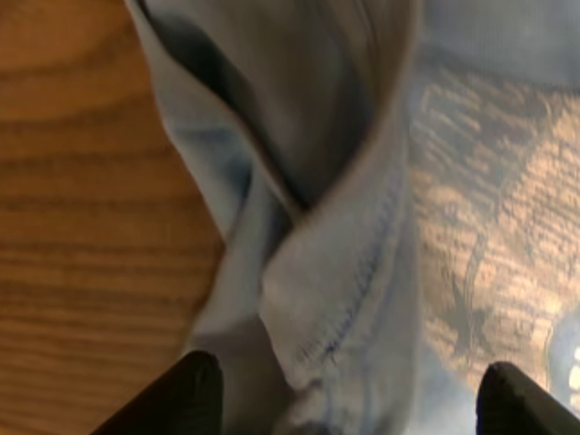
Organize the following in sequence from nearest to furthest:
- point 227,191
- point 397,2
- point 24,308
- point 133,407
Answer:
point 133,407 < point 397,2 < point 227,191 < point 24,308

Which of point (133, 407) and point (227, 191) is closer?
point (133, 407)

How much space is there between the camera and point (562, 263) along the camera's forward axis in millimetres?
115

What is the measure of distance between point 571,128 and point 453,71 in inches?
0.98

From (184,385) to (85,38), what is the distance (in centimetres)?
8.2

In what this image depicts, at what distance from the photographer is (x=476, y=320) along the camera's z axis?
0.426 feet

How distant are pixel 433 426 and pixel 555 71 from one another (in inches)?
3.59

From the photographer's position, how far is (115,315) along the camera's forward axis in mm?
158

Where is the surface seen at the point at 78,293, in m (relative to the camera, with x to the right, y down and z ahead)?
(-0.053, 0.019, 0.157)

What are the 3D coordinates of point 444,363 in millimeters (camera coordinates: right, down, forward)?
(37, 34, 137)

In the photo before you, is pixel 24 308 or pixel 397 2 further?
pixel 24 308

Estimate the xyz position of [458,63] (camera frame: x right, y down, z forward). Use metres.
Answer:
(0.033, -0.030, 0.108)

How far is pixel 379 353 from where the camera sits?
0.13 meters

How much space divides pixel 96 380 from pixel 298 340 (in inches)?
2.64

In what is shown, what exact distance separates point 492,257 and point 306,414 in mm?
57

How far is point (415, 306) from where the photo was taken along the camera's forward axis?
12.9 centimetres

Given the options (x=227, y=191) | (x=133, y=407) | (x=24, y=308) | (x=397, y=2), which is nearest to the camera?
(x=133, y=407)

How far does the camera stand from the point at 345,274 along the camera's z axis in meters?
0.12

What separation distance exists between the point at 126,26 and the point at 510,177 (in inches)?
3.39

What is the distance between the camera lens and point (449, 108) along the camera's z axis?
0.360 ft

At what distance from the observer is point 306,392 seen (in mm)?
138

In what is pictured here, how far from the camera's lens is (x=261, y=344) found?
14.2cm
